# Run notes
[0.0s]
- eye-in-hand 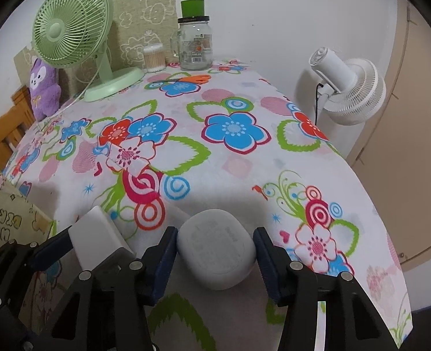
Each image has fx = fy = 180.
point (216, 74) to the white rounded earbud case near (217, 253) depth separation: 0.253 meters.
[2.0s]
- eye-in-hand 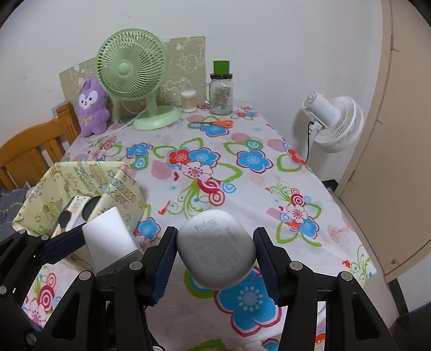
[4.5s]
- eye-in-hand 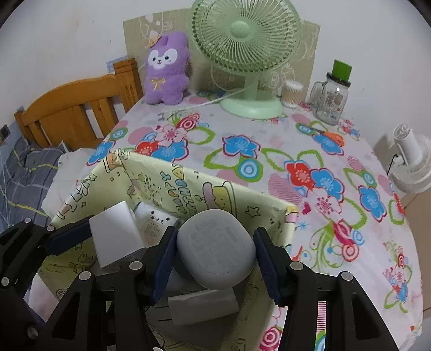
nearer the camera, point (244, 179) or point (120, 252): Point (120, 252).
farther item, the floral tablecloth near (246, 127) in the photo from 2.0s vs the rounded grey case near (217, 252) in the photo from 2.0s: The floral tablecloth.
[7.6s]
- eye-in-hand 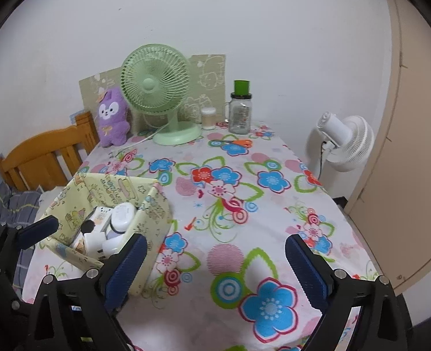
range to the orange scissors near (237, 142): 0.563 meters.
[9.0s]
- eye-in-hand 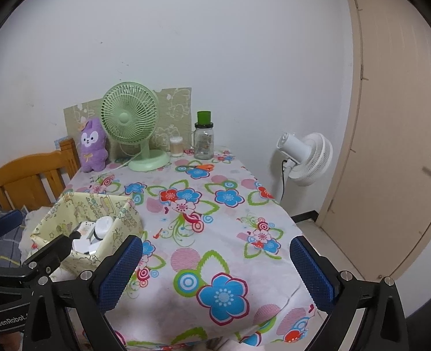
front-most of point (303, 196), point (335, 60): Point (335, 60).
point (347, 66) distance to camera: 0.781 meters.
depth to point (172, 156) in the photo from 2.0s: 0.403 meters.
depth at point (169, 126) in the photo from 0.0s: 0.219 meters.
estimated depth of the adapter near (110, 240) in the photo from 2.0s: 0.107 meters.
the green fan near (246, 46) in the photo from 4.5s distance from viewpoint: 0.258 meters.
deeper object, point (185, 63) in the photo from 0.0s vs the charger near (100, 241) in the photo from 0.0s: Point (185, 63) in the photo from 0.0s.
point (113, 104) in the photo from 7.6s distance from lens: 0.535 meters.
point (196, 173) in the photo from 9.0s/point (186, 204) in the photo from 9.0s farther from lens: Point (196, 173) in the photo from 9.0s.
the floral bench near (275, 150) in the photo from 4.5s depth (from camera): 0.327 meters.
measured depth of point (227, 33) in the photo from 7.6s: 0.504 meters.
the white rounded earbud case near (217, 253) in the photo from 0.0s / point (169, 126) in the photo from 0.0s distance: 0.175 meters.
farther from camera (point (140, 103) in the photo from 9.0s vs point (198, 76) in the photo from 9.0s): Point (198, 76) in the photo from 9.0s.
